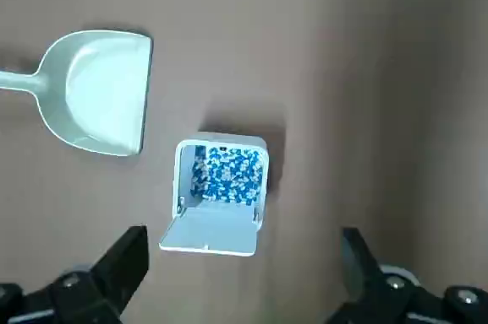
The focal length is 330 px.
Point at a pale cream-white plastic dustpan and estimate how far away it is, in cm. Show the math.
Location: (88, 85)
Edges: (63, 140), (74, 32)
Apparent span = sqrt((74 - 63)**2 + (140 - 32)**2) = 109 px
Real span ~ 20.3 cm
Depth = focal length * real span / apparent span = 330 * 20.3 / 109 = 61.5 cm
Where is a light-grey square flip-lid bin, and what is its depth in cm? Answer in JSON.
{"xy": [220, 168], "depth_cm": 63.9}
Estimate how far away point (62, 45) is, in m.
0.601
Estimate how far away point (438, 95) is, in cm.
62.8
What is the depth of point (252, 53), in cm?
61.8
